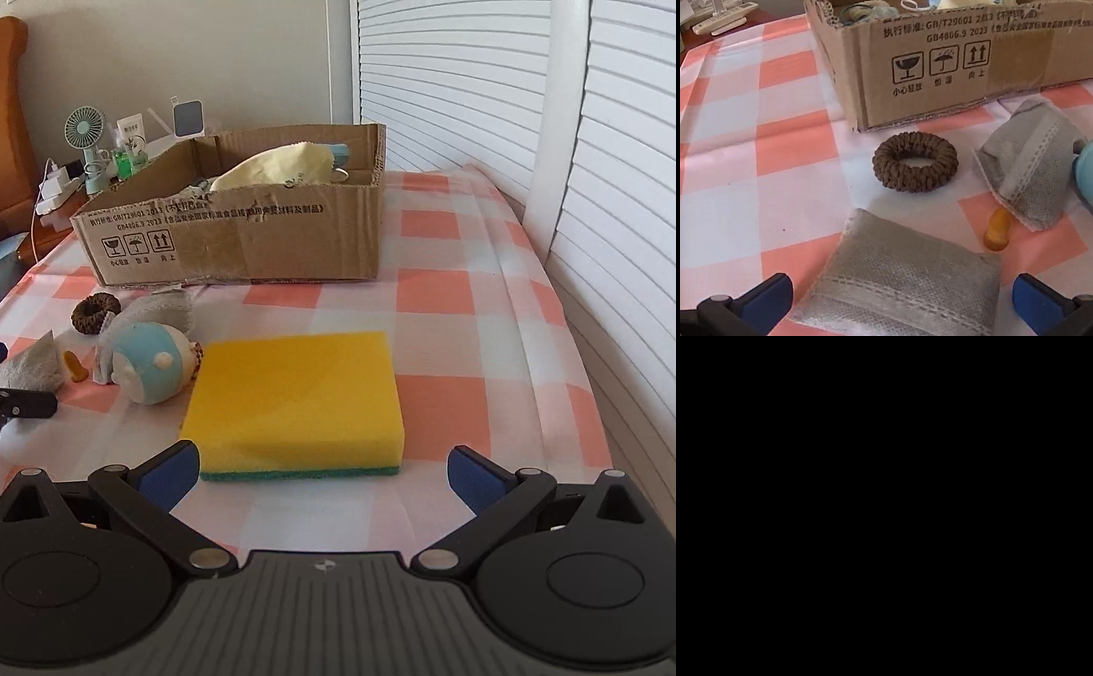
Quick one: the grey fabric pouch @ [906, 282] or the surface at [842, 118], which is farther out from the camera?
the surface at [842, 118]
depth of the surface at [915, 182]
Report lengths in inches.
7.1 inches
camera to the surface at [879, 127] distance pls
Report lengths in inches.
8.9 inches
